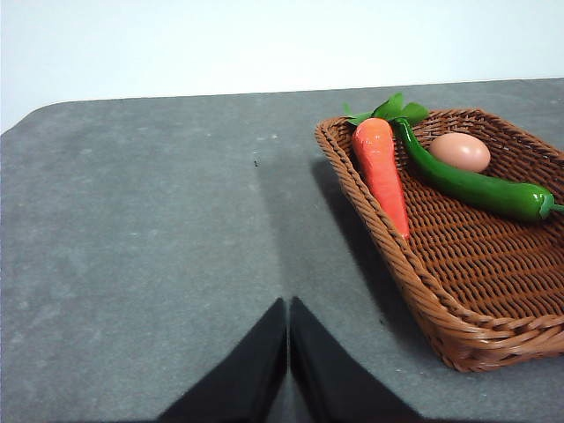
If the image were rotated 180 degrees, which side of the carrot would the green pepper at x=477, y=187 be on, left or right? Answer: Left.
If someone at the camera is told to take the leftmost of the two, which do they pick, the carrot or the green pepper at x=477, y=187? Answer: The carrot.
